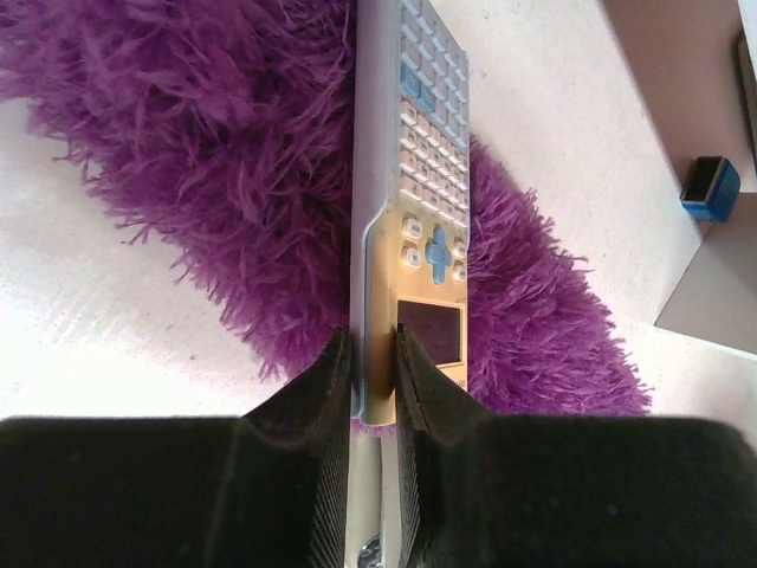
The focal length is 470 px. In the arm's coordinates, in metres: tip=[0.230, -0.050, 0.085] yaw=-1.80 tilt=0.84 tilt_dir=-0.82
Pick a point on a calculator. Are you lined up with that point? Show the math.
Calculator: pixel (411, 162)
Going straight down, the gripper lands at: (373, 339)
Offset right in the image ~ 0.014 m
Offset up in the image ~ 0.056 m
Image right, in the arm's axes = (cos(yaw), sin(yaw)) = (cos(-1.80), sin(-1.80)) = (-0.227, -0.974)
Image up, in the arm's axes = (-sin(yaw), cos(yaw)) = (0.974, -0.227)
Move = offset right * image right + offset up * image up = 0.014 * (-0.227, -0.974) + 0.056 * (0.974, -0.227) = (0.051, -0.026) m
Goal = tip + move = (0.230, -0.050) + (0.051, -0.026) = (0.281, -0.076) m
Distance to move = sqrt(0.051**2 + (-0.026)**2) = 0.057 m
Lined up (within 0.02 m)? 0.057 >= 0.02, so no
